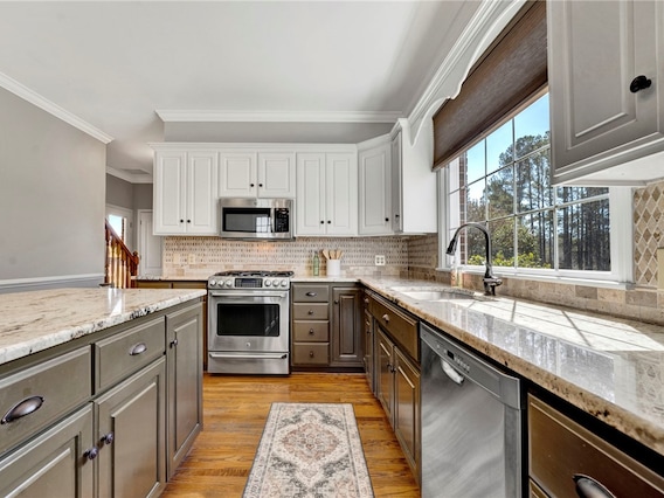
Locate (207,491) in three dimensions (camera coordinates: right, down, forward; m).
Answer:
(-0.61, 1.17, 1.44)

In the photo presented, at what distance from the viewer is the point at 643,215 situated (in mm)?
1098

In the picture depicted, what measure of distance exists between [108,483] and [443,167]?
283 centimetres

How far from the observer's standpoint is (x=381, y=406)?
2266 millimetres

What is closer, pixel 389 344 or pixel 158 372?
pixel 158 372

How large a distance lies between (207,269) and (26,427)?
116 inches

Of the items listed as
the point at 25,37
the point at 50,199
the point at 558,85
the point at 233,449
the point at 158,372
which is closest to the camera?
the point at 558,85

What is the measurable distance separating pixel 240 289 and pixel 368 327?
1.27 metres

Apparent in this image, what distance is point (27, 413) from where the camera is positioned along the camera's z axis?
0.67 m

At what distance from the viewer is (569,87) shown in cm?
95

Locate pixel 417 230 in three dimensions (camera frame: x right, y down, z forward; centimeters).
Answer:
(77, -16, 278)

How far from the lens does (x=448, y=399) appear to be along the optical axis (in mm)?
1115

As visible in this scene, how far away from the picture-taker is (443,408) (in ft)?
3.76

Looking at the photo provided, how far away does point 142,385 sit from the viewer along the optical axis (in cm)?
115

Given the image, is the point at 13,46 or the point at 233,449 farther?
the point at 13,46

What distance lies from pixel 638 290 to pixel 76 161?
499 centimetres

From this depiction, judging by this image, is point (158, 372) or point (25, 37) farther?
point (25, 37)

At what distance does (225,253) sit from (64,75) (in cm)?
218

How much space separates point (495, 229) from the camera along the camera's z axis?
2.05m

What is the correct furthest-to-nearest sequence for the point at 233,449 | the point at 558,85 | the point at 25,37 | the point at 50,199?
the point at 50,199
the point at 25,37
the point at 233,449
the point at 558,85

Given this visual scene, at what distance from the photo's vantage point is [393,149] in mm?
3002

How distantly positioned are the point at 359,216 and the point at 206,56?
1.99 meters

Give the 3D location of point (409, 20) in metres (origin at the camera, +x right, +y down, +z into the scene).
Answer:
(0.51, -1.53, 2.06)
